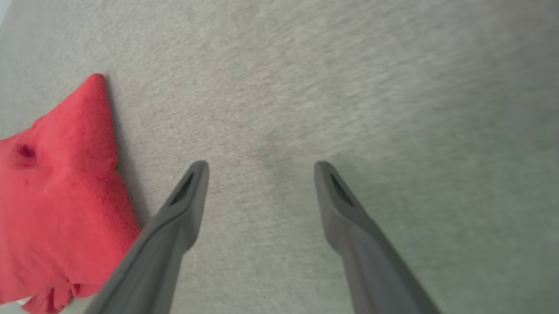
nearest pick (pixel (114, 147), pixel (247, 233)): Pixel (247, 233)
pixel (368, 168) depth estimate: 11.4 cm
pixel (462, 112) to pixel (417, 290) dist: 6.6 cm
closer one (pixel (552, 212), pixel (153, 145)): Pixel (552, 212)
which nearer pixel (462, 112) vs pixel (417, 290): Pixel (417, 290)
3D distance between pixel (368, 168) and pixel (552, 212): 5.9 cm
